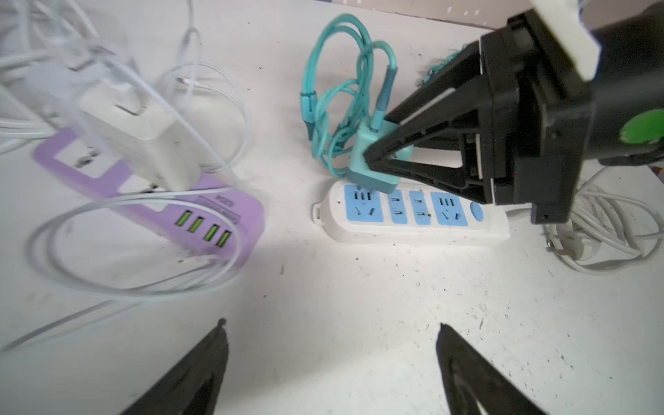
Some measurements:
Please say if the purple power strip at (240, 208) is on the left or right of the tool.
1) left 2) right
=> 1
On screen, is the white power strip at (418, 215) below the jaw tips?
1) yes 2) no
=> 2
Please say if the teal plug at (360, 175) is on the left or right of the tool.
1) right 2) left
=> 1
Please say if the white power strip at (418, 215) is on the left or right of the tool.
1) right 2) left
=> 1
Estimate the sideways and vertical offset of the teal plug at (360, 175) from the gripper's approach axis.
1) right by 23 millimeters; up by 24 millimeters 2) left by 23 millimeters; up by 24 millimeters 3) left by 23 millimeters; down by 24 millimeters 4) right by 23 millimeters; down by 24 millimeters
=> 1
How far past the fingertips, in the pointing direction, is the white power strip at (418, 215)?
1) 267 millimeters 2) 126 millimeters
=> 2
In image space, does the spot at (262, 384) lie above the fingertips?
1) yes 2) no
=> 2
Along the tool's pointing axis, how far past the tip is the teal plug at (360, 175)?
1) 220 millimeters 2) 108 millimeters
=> 2
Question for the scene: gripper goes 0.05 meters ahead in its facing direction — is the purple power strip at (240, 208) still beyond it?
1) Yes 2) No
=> 1
